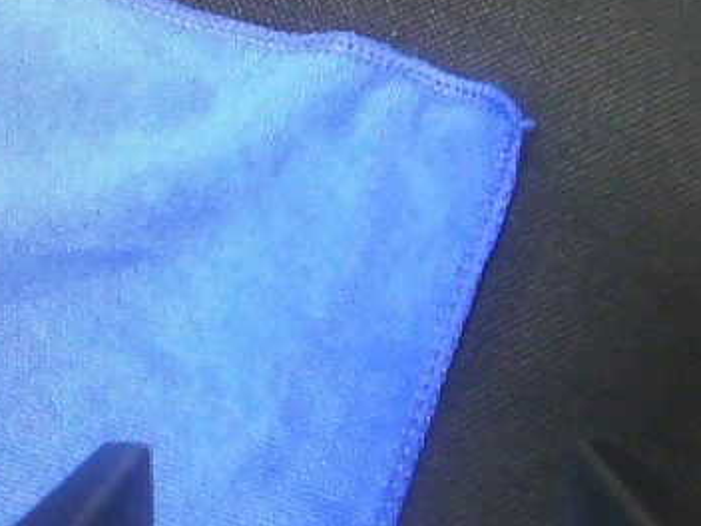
The z-distance from the camera to the point at (614, 497) is 10 centimetres.
The depth of the point at (534, 305) is 22 centimetres.
The range from the camera to the point at (648, 303) is 22 centimetres.
The distance between the camera and the point at (86, 493) comes out to 10 centimetres.
In the depth comparison of the point at (393, 263) and the point at (588, 465), the closer one is the point at (588, 465).
Seen from the camera, the point at (371, 100) lies at a depth of 23 centimetres.
